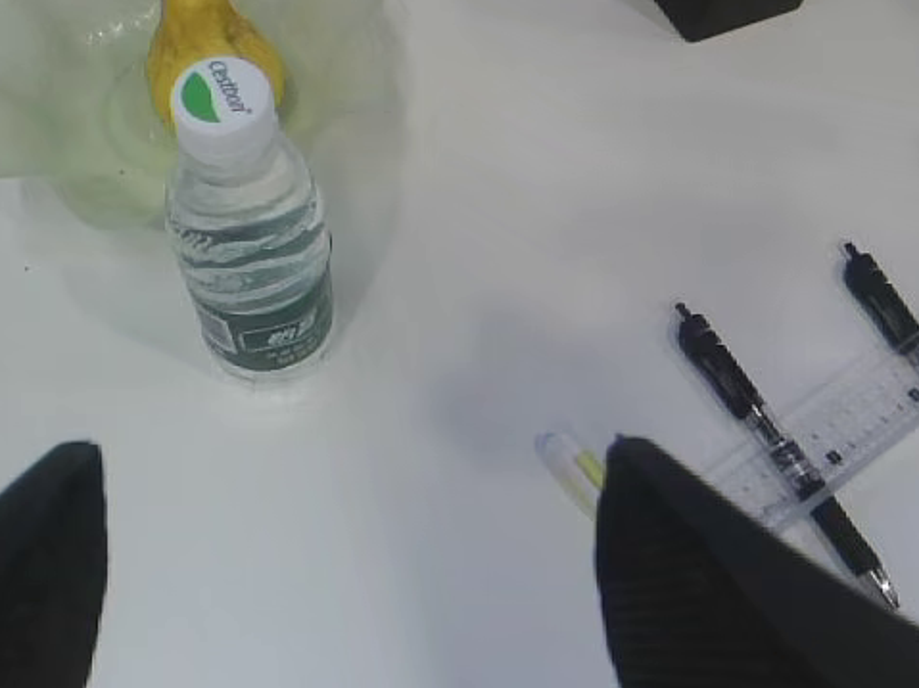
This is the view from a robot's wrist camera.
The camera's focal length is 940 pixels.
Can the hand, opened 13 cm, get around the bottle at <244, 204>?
yes
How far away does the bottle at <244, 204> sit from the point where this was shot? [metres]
around 0.314 m
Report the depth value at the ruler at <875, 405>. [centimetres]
around 41.0 cm
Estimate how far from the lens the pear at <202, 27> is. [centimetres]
around 44.3 cm
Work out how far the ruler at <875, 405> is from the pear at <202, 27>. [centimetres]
around 34.3 cm
